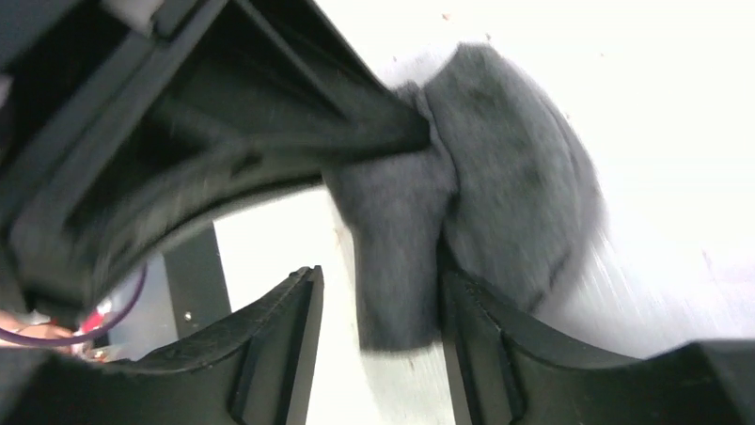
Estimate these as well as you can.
### Gripper needs to go left or right to reach the grey sock at x=491, y=187?
right

### how far in front of the tool tip is the grey sock at x=491, y=187, along the approach
Report lengths in cm. No need to be exact. Digits only.
1

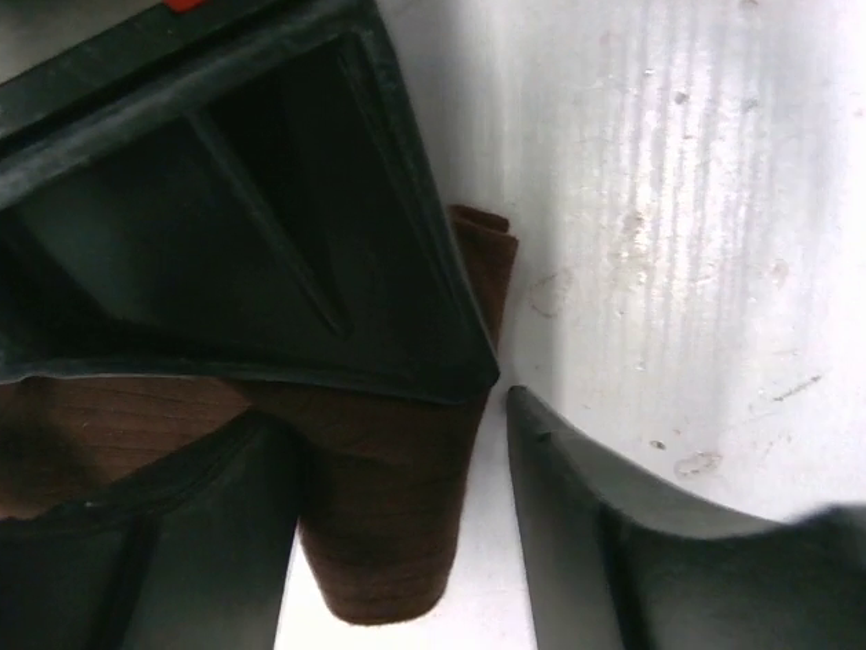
### Gripper needs to go left or right to reach the brown fabric at x=28, y=442?
left

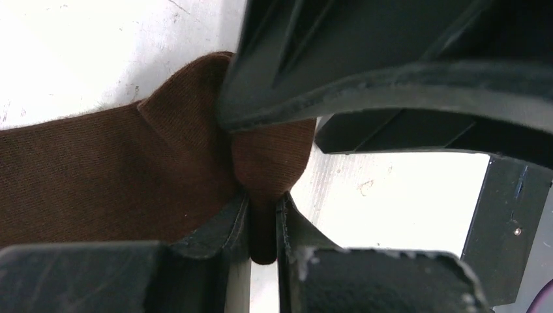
### Gripper needs to go left or right to reach the brown fabric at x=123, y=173?
left

